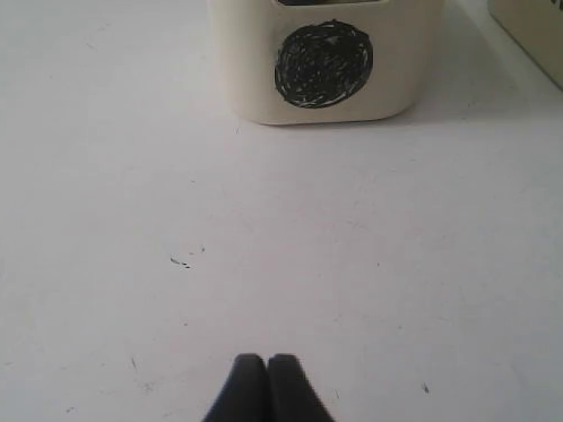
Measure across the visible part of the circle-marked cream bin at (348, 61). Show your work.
True span ≈ 15.1 cm
Edges: (221, 62), (429, 62)
Apparent span = 429 - 221 = 208 px
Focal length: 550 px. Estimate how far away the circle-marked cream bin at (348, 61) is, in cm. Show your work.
Distance from the camera = focal length * true span / apparent span = 550 * 15.1 / 208 = 39.9 cm
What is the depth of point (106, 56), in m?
0.532
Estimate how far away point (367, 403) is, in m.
0.252
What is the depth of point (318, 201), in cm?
36.1
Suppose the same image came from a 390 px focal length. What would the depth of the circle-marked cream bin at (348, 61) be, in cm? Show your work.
Distance from the camera = focal length * true span / apparent span = 390 * 15.1 / 208 = 28.3 cm
